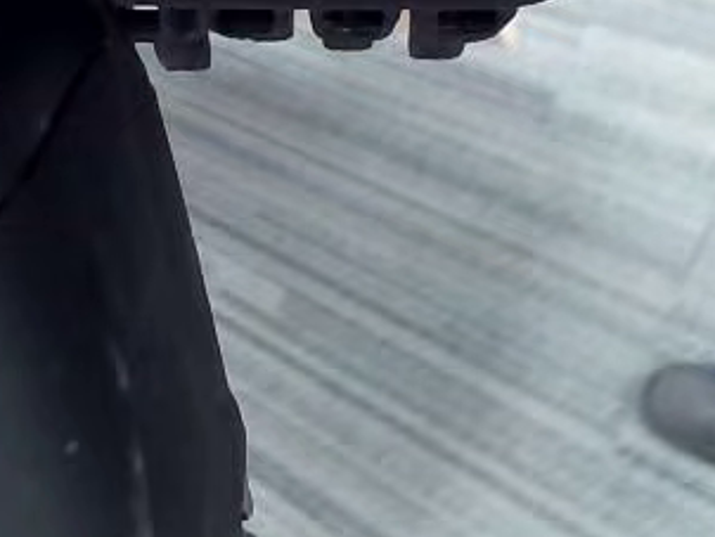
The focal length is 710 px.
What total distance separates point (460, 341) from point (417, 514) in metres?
0.147

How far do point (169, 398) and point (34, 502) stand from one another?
16 mm

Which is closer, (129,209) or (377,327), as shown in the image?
(129,209)

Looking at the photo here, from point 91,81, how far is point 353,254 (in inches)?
23.51

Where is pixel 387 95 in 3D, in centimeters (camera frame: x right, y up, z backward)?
(2.7, 15.7, -64.7)

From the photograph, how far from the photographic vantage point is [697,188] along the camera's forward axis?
0.580 metres

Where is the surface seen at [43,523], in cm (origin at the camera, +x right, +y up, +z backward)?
(-2.7, -2.2, -6.0)

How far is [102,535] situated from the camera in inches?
2.49

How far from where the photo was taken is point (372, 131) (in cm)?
65.1

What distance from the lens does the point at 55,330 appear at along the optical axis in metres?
0.056

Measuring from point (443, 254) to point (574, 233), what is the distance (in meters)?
0.103

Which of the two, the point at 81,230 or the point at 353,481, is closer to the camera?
the point at 81,230

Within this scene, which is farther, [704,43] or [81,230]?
[704,43]

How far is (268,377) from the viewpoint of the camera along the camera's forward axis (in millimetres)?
673

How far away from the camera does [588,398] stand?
1.953ft

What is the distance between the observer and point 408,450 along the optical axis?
2.075ft

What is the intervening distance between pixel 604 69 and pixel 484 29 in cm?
54.4

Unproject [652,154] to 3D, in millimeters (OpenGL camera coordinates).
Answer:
(225, 90, -588)

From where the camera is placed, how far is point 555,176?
1.992 feet

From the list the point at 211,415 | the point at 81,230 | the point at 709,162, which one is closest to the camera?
the point at 81,230

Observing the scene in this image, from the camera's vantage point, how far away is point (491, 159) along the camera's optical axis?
620mm

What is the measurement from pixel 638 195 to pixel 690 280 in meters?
0.072

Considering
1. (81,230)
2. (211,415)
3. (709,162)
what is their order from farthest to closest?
(709,162), (211,415), (81,230)
